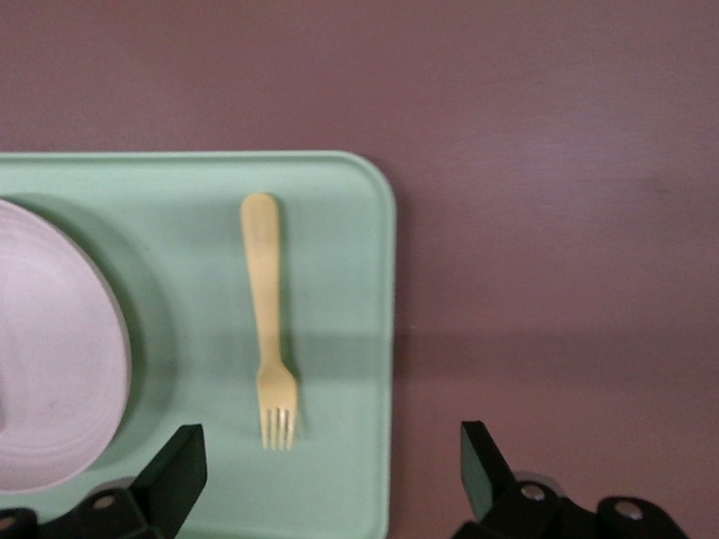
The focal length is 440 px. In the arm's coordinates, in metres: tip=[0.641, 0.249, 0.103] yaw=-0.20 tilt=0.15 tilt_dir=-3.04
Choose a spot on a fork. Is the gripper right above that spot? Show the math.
Fork: at (258, 210)
Spot straight below the gripper: (365, 345)
Error right in the picture ≈ -0.060 m
Error up in the picture ≈ 0.080 m
Picture right, in the arm's axes = (cos(yaw), sin(yaw)) = (cos(-0.20), sin(-0.20)) = (0.980, -0.199)
Picture up, in the arm's axes = (-sin(yaw), cos(yaw)) = (0.199, 0.980)
Move = error right × picture right + error up × picture up = -0.060 × (0.980, -0.199) + 0.080 × (0.199, 0.980) = (-0.043, 0.090) m
New position = tip + move = (0.641, 0.249) + (-0.043, 0.090) = (0.598, 0.339) m
Distance to move = √((-0.043)² + 0.090²) = 0.100 m
Lined up (within 0.02 m)? 0.100 ≥ 0.02, so no
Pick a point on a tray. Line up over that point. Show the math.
Tray: at (153, 216)
Spot straight below the gripper: (365, 345)
Error right in the picture ≈ -0.128 m
Error up in the picture ≈ 0.077 m
Picture right, in the arm's axes = (cos(yaw), sin(yaw)) = (cos(-0.20), sin(-0.20)) = (0.980, -0.199)
Picture up, in the arm's axes = (-sin(yaw), cos(yaw)) = (0.199, 0.980)
Move = error right × picture right + error up × picture up = -0.128 × (0.980, -0.199) + 0.077 × (0.199, 0.980) = (-0.110, 0.101) m
New position = tip + move = (0.641, 0.249) + (-0.110, 0.101) = (0.531, 0.350) m
Distance to move = √((-0.110)² + 0.101²) = 0.149 m
Lined up before moving (within 0.02 m)? 0.149 ≥ 0.02, so no
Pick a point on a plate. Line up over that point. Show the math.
Plate: at (63, 334)
Spot straight below the gripper: (365, 345)
Error right in the picture ≈ -0.196 m
Error up in the picture ≈ 0.002 m
Picture right, in the arm's axes = (cos(yaw), sin(yaw)) = (cos(-0.20), sin(-0.20)) = (0.980, -0.199)
Picture up, in the arm's axes = (-sin(yaw), cos(yaw)) = (0.199, 0.980)
Move = error right × picture right + error up × picture up = -0.196 × (0.980, -0.199) + 0.002 × (0.199, 0.980) = (-0.192, 0.041) m
New position = tip + move = (0.641, 0.249) + (-0.192, 0.041) = (0.449, 0.290) m
Distance to move = √((-0.192)² + 0.041²) = 0.196 m
Lined up before moving (within 0.02 m)? 0.196 ≥ 0.02, so no
